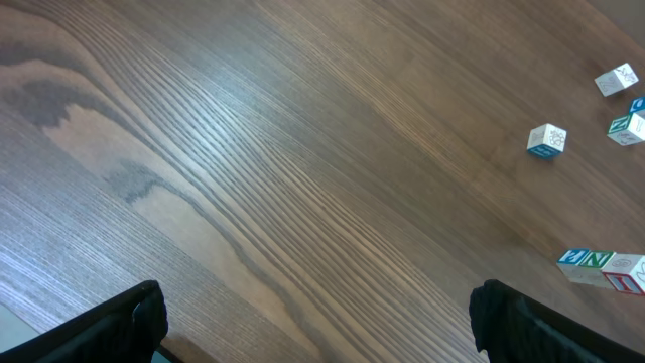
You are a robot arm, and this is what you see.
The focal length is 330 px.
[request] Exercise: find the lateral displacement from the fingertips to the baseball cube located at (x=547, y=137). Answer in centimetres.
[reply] 28.7 cm to the right
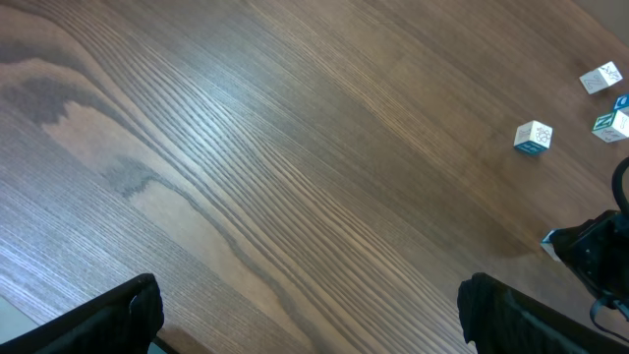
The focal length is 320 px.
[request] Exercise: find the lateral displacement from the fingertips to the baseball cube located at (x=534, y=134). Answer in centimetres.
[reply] 28.7 cm to the right
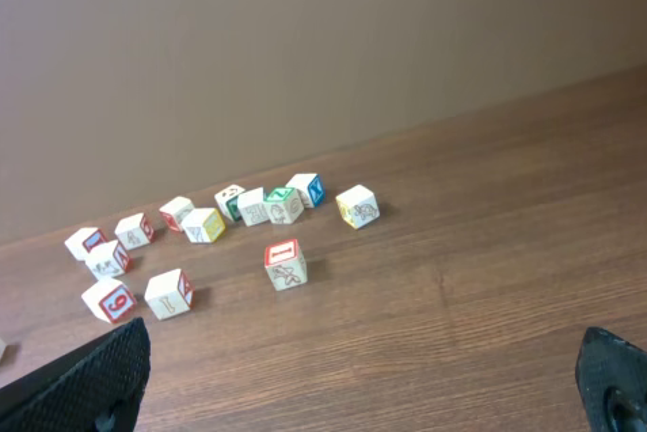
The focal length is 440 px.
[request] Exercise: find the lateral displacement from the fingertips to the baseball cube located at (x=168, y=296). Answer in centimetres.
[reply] 17.8 cm to the left
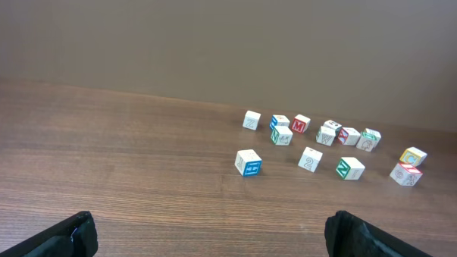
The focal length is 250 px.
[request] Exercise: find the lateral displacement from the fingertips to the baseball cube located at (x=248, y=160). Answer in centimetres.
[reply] 5.3 cm to the right
